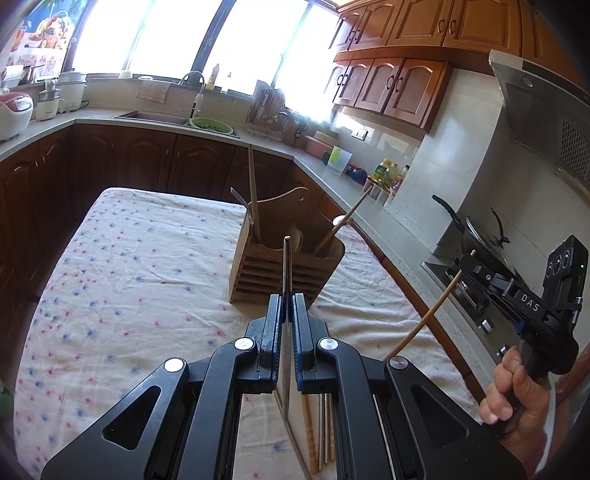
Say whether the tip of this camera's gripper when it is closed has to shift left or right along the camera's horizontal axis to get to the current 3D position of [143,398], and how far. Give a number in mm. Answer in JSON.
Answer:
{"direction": "left", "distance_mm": 40}

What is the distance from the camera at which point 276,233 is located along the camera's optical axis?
1.134ft

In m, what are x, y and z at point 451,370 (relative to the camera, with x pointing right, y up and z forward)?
(0.381, -0.291, 0.350)

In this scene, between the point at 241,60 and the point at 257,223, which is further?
the point at 241,60

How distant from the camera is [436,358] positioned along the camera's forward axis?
374 mm

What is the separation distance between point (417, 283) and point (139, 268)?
639mm

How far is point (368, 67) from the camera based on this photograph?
1106mm

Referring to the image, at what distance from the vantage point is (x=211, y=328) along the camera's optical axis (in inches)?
11.30

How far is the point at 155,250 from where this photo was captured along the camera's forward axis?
14.19 inches

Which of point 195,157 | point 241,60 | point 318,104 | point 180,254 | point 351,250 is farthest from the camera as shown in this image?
point 318,104

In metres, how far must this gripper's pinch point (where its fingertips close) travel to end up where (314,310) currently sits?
0.28

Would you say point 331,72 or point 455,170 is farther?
point 331,72

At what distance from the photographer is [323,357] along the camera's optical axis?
0.228 ft

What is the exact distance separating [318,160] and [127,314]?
1553 millimetres

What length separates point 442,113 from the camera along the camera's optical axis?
735 millimetres

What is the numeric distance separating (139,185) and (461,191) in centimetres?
163.8

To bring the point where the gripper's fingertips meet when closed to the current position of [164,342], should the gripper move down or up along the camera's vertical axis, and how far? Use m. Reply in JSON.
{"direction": "down", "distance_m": 0.091}

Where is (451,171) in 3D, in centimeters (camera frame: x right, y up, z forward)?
(69.5, 29.3, 72.4)

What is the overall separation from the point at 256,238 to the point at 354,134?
1.74 meters

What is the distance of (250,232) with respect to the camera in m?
0.28

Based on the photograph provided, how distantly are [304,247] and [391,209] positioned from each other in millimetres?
829

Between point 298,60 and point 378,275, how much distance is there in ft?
6.38

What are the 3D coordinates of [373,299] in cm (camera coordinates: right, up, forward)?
(20.6, -13.0, 48.6)

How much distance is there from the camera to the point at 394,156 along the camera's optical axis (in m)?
1.27

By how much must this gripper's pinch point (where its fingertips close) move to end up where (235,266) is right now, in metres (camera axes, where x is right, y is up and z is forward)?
(-0.070, -0.001, 0.199)

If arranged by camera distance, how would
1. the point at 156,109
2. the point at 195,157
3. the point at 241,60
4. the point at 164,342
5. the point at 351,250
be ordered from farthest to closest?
the point at 241,60 → the point at 156,109 → the point at 195,157 → the point at 351,250 → the point at 164,342

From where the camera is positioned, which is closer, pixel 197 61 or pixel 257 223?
pixel 257 223
